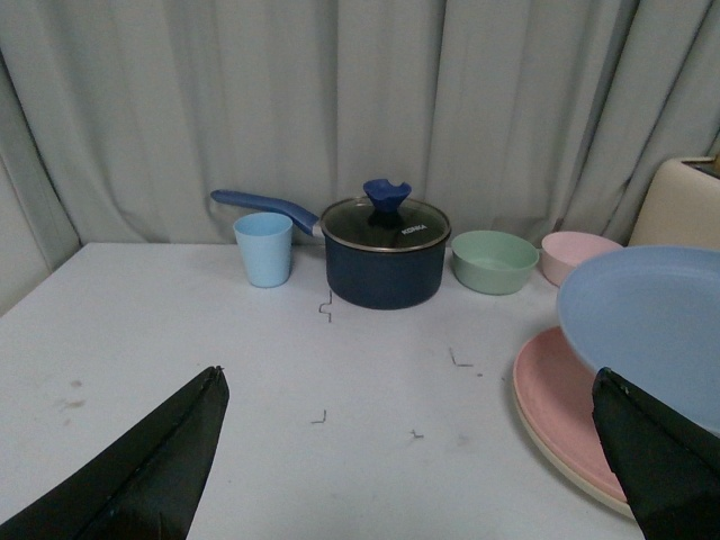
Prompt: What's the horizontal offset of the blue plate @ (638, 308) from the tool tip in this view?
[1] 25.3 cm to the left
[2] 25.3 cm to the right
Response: [2] 25.3 cm to the right

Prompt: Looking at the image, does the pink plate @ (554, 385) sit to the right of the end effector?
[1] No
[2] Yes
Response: [2] Yes

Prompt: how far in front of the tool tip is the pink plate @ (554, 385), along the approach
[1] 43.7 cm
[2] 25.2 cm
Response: [2] 25.2 cm

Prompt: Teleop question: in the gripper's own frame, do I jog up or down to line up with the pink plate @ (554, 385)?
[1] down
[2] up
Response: [1] down

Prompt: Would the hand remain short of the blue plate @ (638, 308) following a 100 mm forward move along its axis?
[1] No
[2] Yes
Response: [2] Yes

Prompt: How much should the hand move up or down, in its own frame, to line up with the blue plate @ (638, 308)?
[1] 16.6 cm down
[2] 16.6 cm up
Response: [1] 16.6 cm down

